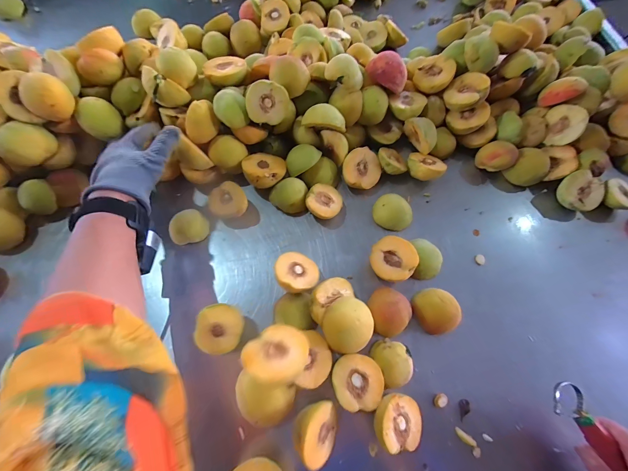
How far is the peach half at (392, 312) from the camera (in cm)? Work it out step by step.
Edges: (389, 287), (389, 337)
Real size ≈ 6.7 cm
Size in the image = 337 - 287 = 50 px
Focal length ≈ 270 px
Depth = focal length × real size / size in the image = 270 × 6.7 / 50 = 36.2 cm
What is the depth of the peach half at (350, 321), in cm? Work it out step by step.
Edges: (347, 296), (347, 354)
Real size ≈ 7.1 cm
Size in the image = 354 - 296 = 58 px
Depth = focal length × real size / size in the image = 270 × 7.1 / 58 = 33.1 cm
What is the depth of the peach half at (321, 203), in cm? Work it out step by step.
Edges: (305, 201), (343, 201)
Real size ≈ 5.9 cm
Size in the image = 343 - 305 = 38 px
Depth = focal length × real size / size in the image = 270 × 5.9 / 38 = 41.9 cm
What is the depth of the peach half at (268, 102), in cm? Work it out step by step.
Edges: (245, 102), (292, 102)
Real size ≈ 7.0 cm
Size in the image = 292 - 245 = 47 px
Depth = focal length × real size / size in the image = 270 × 7.0 / 47 = 40.2 cm
